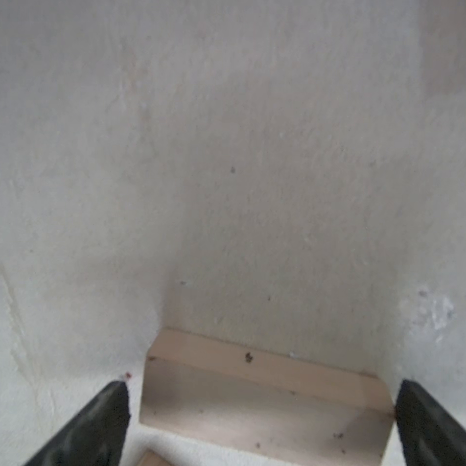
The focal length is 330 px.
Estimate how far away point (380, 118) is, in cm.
9.2
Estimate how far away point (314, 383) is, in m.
0.101
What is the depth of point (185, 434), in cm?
10.1
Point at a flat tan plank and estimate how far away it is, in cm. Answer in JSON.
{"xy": [256, 421], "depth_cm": 9.9}
